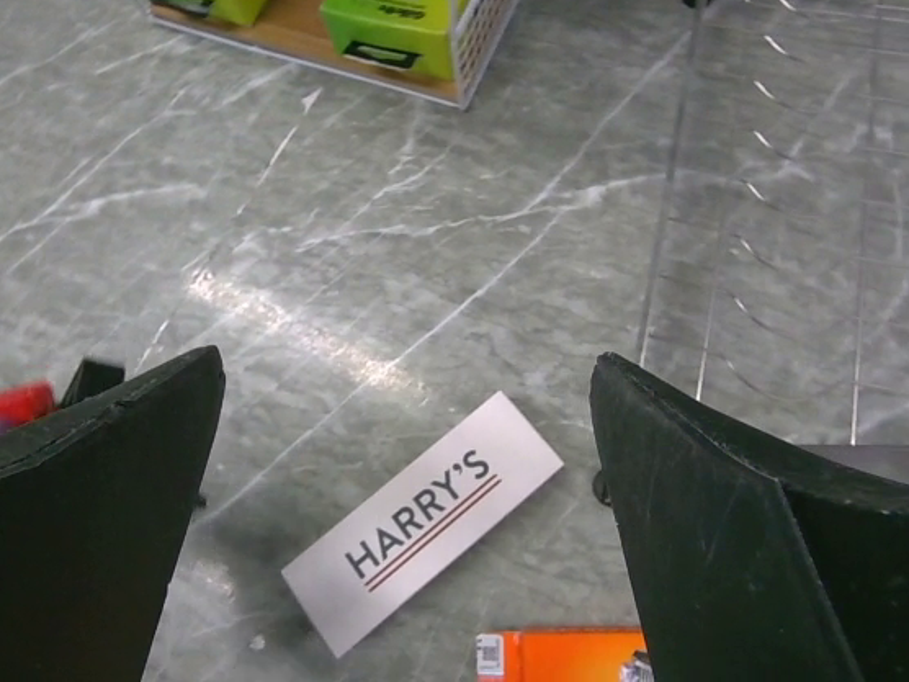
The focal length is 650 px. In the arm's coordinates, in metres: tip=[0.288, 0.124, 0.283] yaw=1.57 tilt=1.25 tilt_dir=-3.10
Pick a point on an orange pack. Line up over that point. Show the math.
Orange pack: at (592, 653)
Spot straight below the gripper: (472, 466)
Error right in the picture ~ 0.062 m
Error up in the picture ~ -0.097 m
Picture right, in the arm's axes = (cos(yaw), sin(yaw)) = (cos(1.57), sin(1.57)) = (0.001, 1.000)
Picture up, in the arm's axes = (-sin(yaw), cos(yaw)) = (-1.000, 0.001)
Move = error right * picture right + error up * picture up = 0.062 * (0.001, 1.000) + (-0.097) * (-1.000, 0.001) = (0.097, 0.062) m
New position = tip + move = (0.288, 0.124) + (0.097, 0.062) = (0.385, 0.186) m
Length of the move = sqrt(0.097**2 + 0.062**2) = 0.115 m
Lined up before the move (within 0.02 m)? 0.115 >= 0.02, so no
